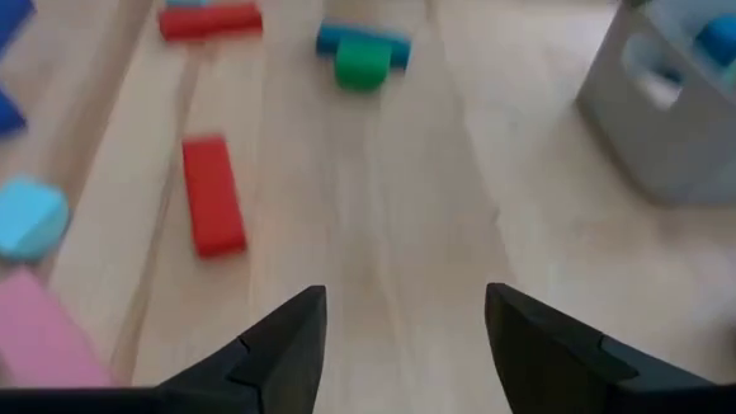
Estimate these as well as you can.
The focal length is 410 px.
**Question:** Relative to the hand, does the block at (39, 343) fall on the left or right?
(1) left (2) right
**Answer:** 1

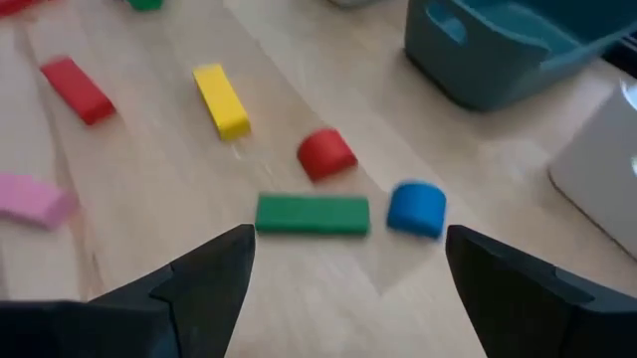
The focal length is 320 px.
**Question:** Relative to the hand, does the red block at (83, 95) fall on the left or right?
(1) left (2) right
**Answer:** 1

